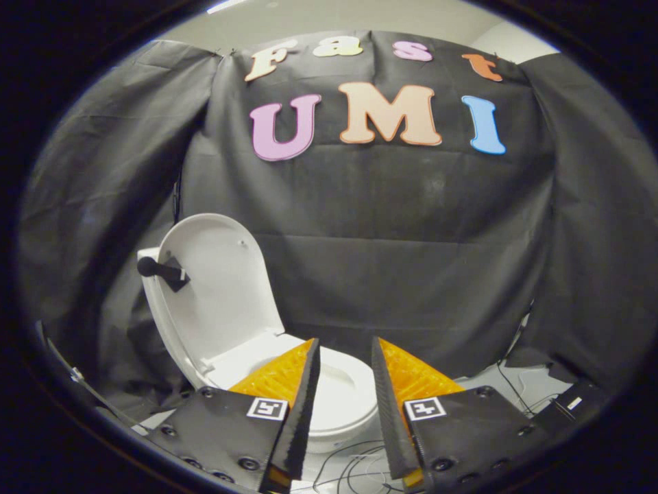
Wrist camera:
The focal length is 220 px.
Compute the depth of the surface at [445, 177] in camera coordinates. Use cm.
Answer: Roughly 65.3cm.
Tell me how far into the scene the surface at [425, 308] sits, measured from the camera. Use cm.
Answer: It's 75.4cm away.
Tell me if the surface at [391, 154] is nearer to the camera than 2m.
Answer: Yes.
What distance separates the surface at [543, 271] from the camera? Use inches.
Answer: The depth is 23.7in.
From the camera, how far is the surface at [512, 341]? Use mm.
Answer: I'd say 667mm.
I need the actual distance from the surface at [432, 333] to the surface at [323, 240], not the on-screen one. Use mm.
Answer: It comes to 596mm.
